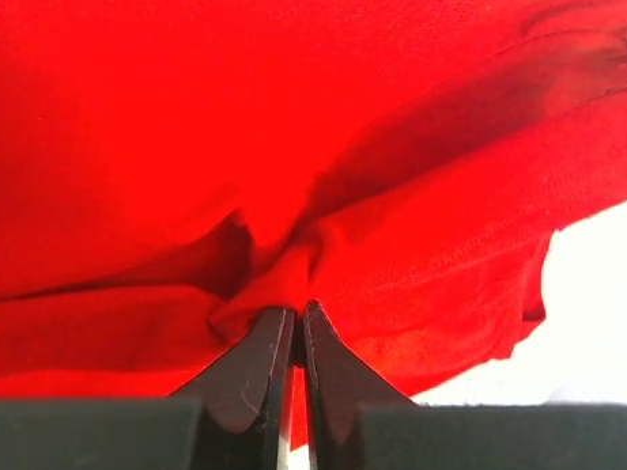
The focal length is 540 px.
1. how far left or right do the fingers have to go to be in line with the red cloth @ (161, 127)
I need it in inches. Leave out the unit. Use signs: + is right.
-1.2
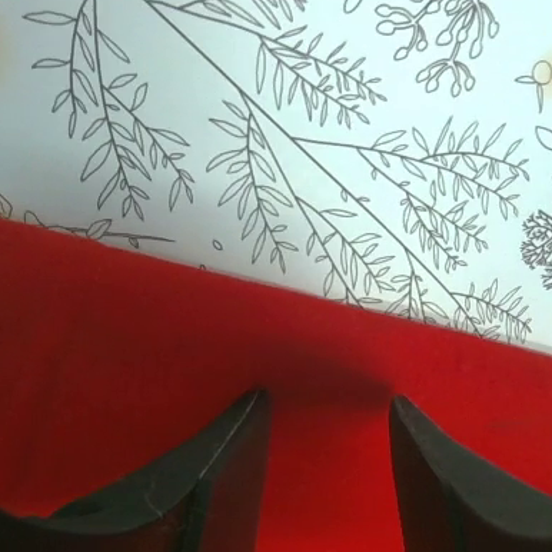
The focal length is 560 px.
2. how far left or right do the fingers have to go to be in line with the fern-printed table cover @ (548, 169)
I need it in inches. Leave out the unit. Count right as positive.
2.5
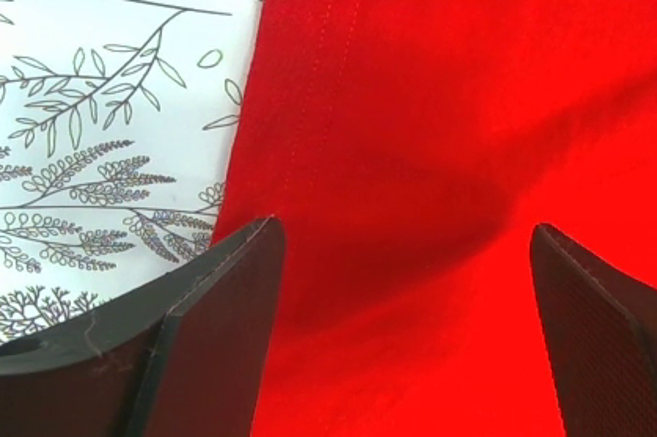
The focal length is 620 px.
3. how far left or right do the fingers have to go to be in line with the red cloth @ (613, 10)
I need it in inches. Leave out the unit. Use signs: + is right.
2.2
